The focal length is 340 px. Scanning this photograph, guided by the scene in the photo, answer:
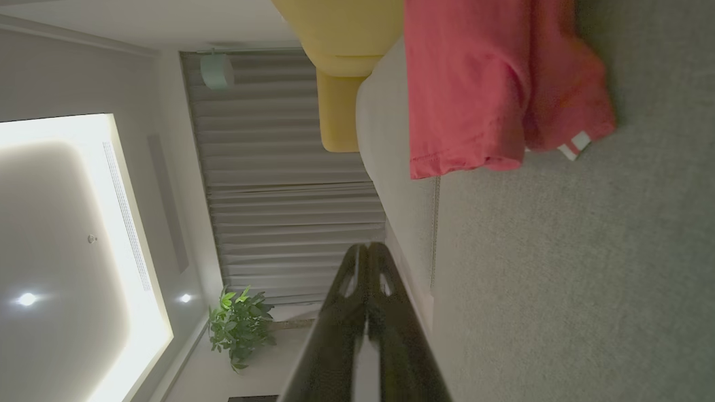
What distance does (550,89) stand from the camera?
14.5 cm

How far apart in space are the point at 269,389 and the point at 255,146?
8.088 feet

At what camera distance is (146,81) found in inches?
132.40

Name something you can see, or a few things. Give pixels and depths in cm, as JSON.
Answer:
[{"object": "bright ceiling light", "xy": [28, 300], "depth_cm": 212.2}, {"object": "green plant", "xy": [237, 326], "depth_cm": 334.5}]

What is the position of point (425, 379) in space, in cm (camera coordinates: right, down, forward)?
(1.2, 3.3, 5.9)

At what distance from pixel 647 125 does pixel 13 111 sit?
2911 mm

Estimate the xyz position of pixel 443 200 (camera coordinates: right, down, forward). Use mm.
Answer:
(101, 0, 396)

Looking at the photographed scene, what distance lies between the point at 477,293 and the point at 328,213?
374.6cm

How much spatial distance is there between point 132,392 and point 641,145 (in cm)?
387.7

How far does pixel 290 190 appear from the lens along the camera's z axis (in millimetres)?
3891

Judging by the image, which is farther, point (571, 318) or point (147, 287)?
point (147, 287)

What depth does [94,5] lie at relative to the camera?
176.6 cm

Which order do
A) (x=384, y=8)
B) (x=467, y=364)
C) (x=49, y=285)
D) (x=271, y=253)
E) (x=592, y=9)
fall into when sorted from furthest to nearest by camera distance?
(x=271, y=253) > (x=49, y=285) > (x=384, y=8) > (x=467, y=364) > (x=592, y=9)

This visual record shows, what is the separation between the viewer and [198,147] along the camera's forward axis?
3.740 meters

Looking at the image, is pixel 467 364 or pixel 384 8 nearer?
pixel 467 364

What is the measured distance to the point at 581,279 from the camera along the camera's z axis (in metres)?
0.154

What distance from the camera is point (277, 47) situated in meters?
3.393

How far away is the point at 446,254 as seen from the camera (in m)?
0.360
